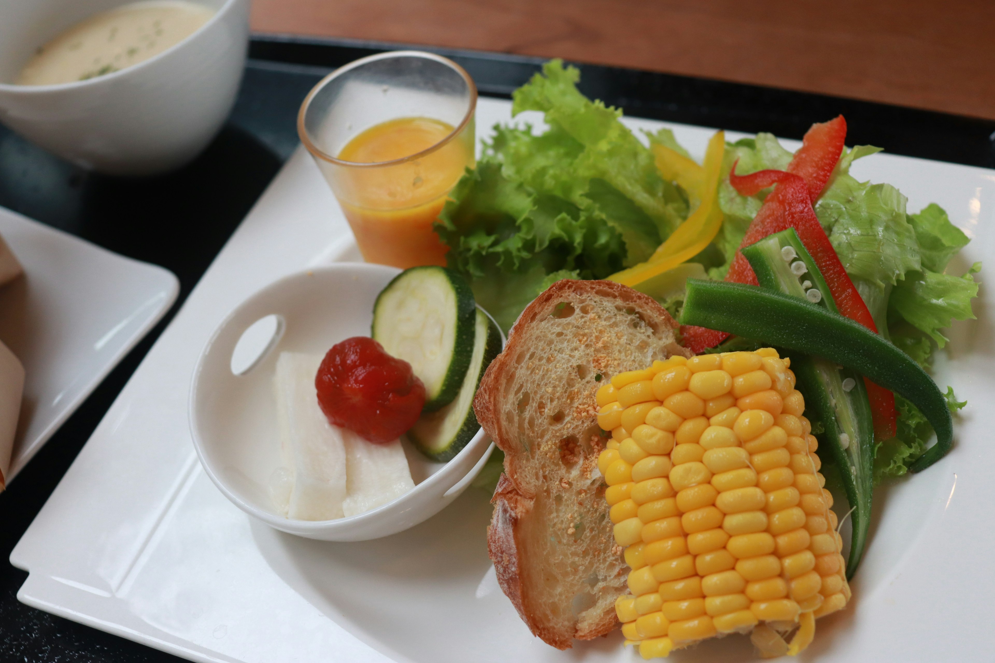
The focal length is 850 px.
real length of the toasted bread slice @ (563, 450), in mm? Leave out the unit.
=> 88
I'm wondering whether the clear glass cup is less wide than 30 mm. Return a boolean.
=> False
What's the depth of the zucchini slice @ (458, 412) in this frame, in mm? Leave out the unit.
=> 224
